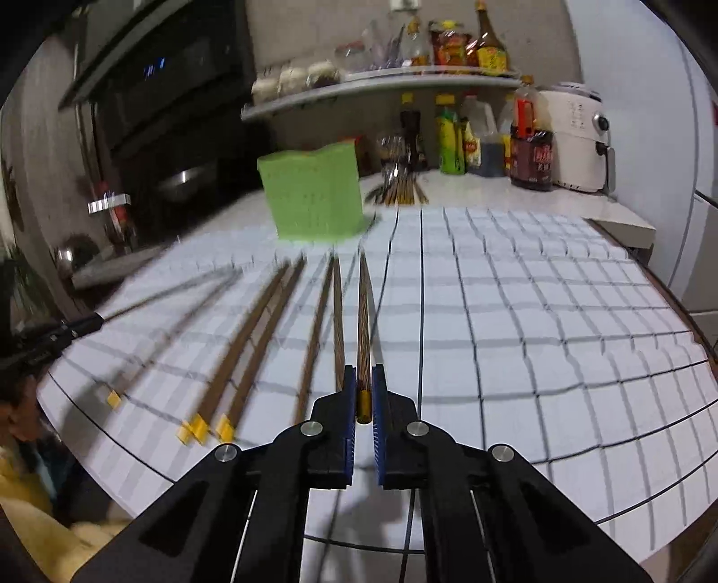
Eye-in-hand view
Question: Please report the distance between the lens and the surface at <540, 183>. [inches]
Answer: It's 19.9 inches away.

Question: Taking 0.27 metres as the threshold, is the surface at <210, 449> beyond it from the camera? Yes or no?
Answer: No.

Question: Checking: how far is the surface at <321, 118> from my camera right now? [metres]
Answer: Around 0.719 metres.

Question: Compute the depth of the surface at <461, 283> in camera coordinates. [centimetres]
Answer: Maybe 26.4 centimetres.

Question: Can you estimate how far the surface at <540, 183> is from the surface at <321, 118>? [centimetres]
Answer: Somewhere around 65.7 centimetres.

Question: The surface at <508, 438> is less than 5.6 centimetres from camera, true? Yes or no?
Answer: No.

